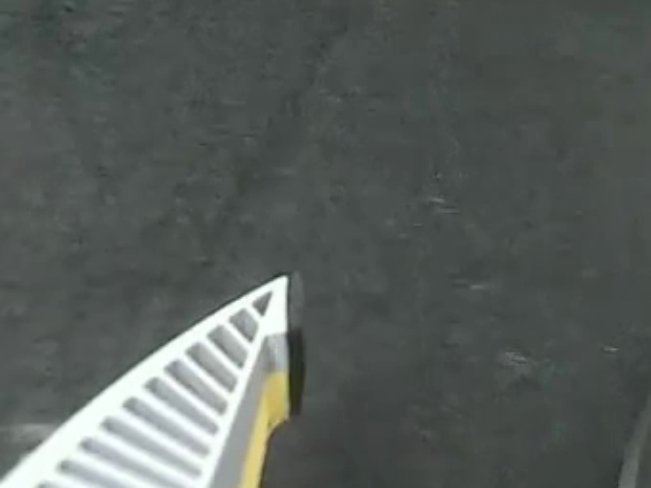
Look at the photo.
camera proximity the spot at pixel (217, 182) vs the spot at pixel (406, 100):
The spot at pixel (217, 182)
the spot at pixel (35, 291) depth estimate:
6.8 inches
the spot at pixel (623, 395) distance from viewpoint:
7.9 inches
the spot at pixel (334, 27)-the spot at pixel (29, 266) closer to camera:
The spot at pixel (29, 266)
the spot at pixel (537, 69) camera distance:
9.8 inches
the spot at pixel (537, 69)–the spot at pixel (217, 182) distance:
4.2 inches
